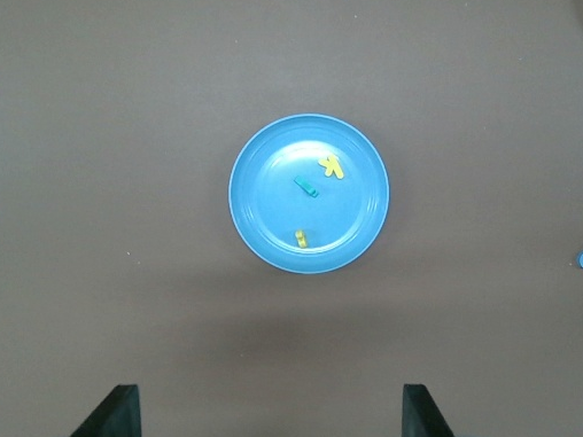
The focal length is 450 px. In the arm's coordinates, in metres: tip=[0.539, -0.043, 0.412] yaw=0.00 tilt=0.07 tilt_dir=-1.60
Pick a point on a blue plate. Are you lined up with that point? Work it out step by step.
Blue plate: pixel (305, 220)
Going straight down, the gripper lands at: (293, 223)
Offset right in the image ≈ 0.016 m
Offset up in the image ≈ 0.003 m
Image right, in the arm's axes = (cos(yaw), sin(yaw)) = (cos(0.00), sin(0.00)) = (1.000, 0.000)
Image up, in the arm's axes = (-sin(yaw), cos(yaw)) = (0.000, 1.000)
Move = offset right × image right + offset up × image up = 0.016 × (1.000, 0.000) + 0.003 × (0.000, 1.000) = (0.016, 0.003) m
Target = tip + move = (0.539, -0.043) + (0.016, 0.003) = (0.555, -0.040) m
Length of the move = √(0.016² + 0.003²) = 0.016 m
Lined up (within 0.02 m)? 0.016 < 0.02, so yes
